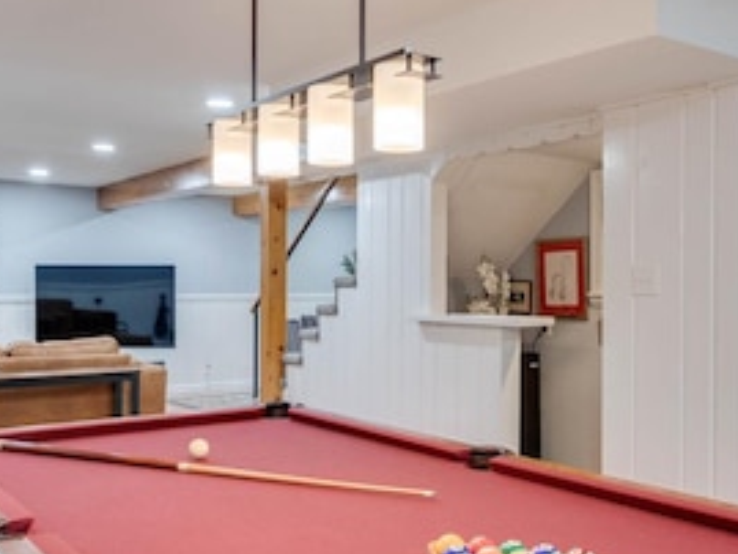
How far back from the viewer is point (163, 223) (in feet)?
31.4

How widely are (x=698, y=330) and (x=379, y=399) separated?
2393 mm

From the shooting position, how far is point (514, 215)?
5337mm

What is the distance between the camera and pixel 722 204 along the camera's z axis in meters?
3.21

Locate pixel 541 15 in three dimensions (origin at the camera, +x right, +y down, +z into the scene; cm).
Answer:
(62, -93, 302)

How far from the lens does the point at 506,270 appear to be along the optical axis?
18.4ft

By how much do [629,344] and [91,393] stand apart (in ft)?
9.20

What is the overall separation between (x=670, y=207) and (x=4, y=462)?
101 inches

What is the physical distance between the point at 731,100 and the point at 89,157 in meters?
5.41

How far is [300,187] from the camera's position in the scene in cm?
734

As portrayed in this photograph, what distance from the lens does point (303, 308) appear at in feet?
32.3

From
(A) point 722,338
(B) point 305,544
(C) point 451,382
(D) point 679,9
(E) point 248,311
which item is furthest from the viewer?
(E) point 248,311

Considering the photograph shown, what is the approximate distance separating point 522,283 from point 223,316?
4.94 m

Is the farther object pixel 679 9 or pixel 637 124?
pixel 637 124

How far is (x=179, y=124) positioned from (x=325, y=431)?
11.5ft

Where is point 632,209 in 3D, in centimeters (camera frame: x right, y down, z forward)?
(112, -28, 357)

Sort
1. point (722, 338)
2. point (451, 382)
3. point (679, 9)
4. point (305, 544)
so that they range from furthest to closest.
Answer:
point (451, 382), point (722, 338), point (679, 9), point (305, 544)

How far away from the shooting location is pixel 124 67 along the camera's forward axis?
4287 mm

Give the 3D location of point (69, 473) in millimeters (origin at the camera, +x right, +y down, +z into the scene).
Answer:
(-768, 508, 2251)

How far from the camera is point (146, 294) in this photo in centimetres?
929

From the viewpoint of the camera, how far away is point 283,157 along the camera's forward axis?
242cm

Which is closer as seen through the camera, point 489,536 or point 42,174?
point 489,536
